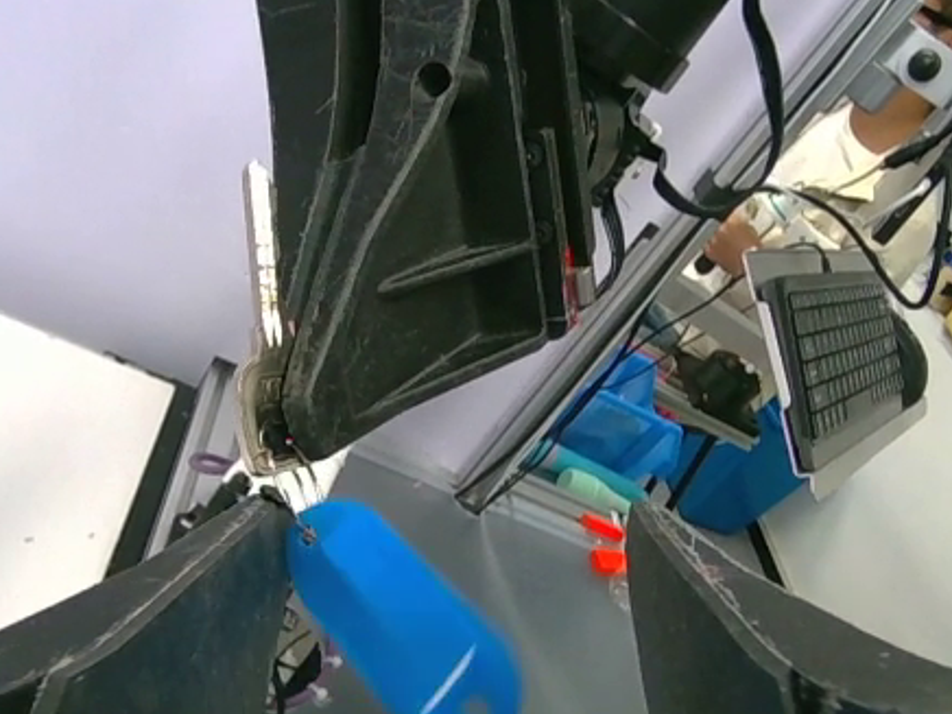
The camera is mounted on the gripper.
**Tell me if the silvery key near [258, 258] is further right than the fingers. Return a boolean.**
false

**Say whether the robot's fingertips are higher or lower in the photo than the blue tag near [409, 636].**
higher

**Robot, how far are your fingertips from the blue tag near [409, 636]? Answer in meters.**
0.024

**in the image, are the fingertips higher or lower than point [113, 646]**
higher

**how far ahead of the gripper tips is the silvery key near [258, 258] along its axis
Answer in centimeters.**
4.3

